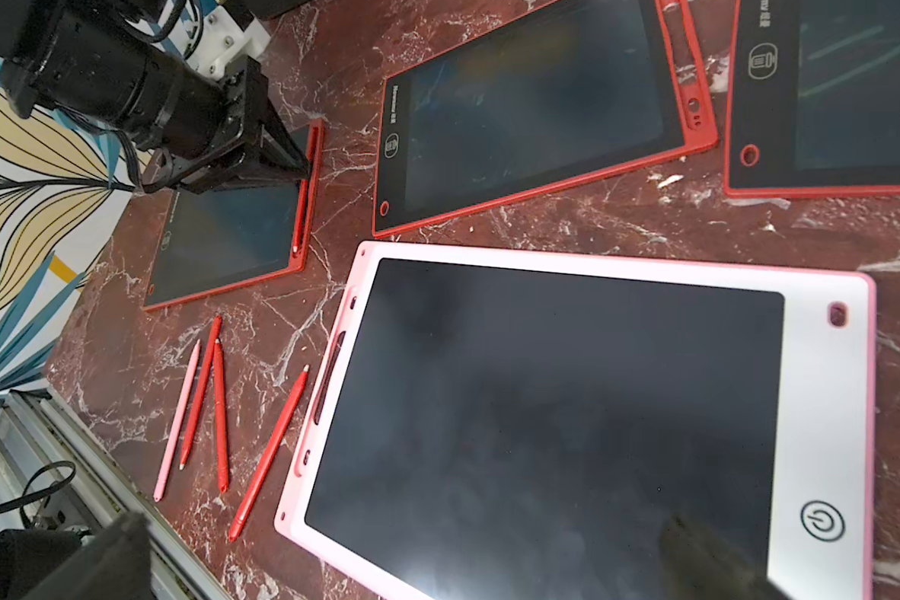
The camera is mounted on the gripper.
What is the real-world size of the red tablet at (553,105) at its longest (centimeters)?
~22.3 cm
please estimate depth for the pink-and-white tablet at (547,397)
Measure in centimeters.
~26.5 cm
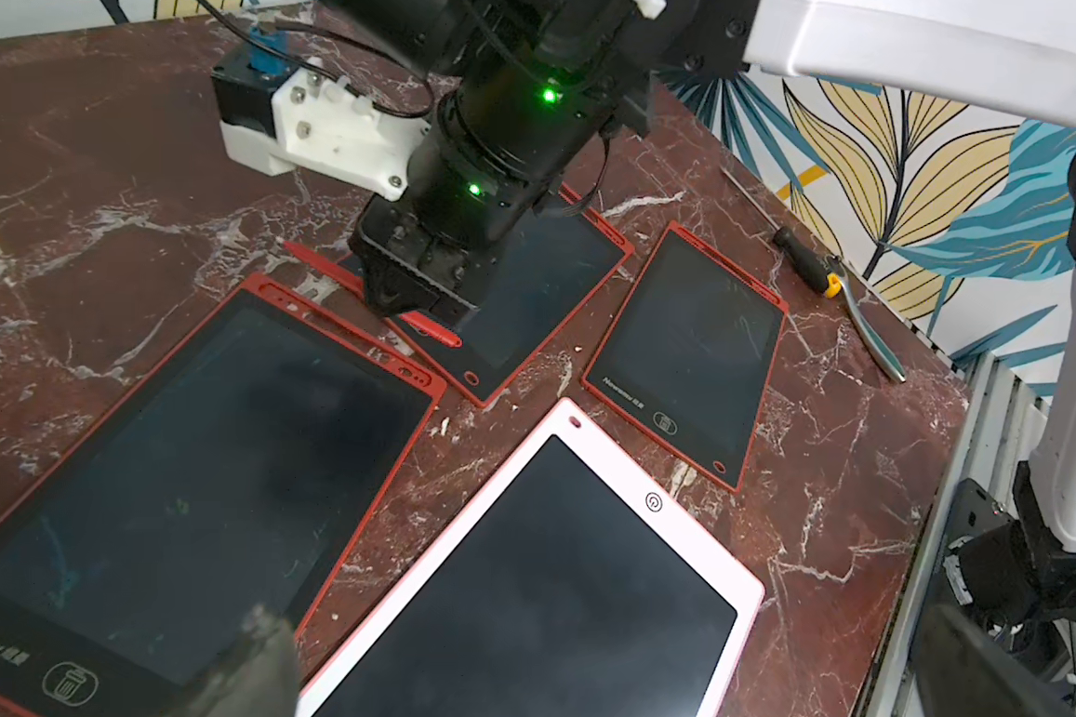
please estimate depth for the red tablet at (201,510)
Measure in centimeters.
~32.3 cm
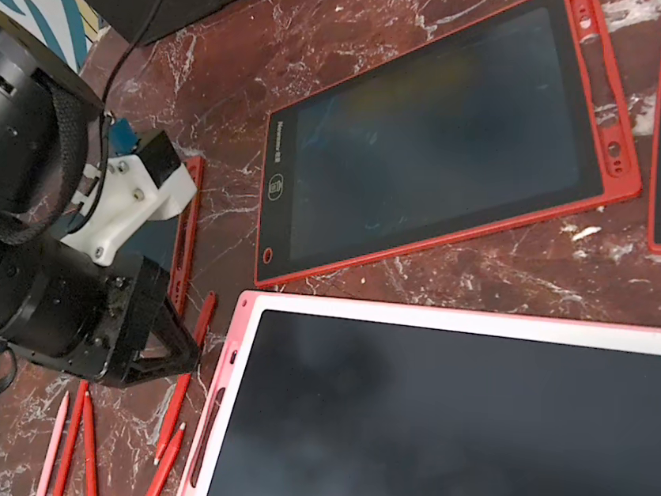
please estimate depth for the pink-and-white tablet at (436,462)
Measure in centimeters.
~25.7 cm
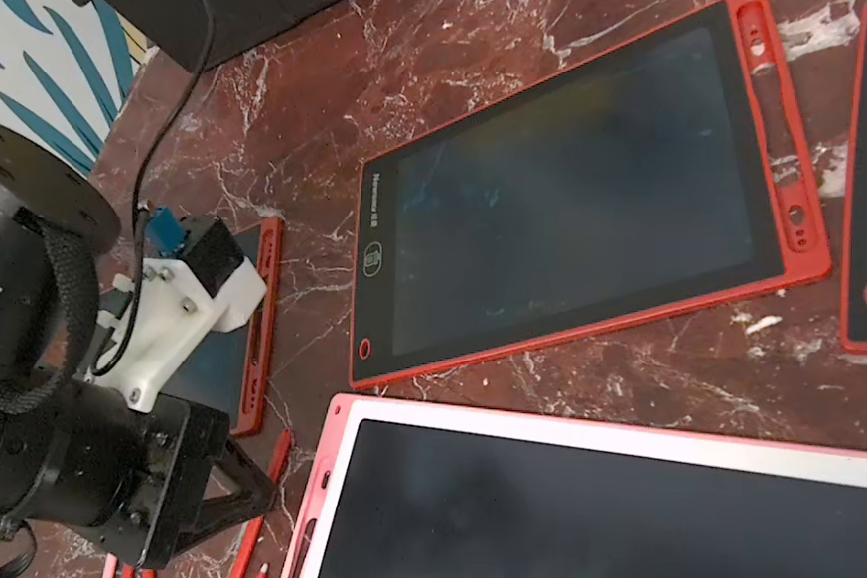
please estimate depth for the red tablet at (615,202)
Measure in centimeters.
~30.9 cm
